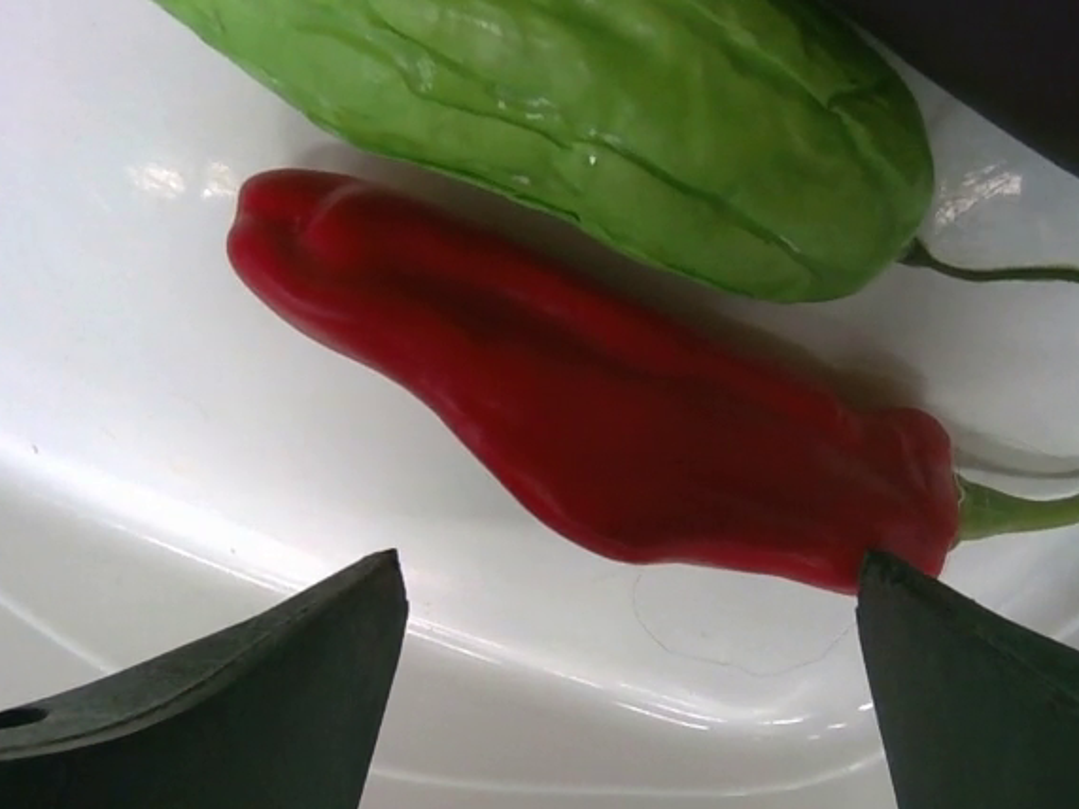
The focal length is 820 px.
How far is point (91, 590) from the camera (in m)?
0.216
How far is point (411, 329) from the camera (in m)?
0.134
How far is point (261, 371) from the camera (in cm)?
18.8
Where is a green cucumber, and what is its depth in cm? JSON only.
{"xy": [592, 114], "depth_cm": 10.3}
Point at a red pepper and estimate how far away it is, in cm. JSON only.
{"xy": [630, 426], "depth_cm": 14.0}
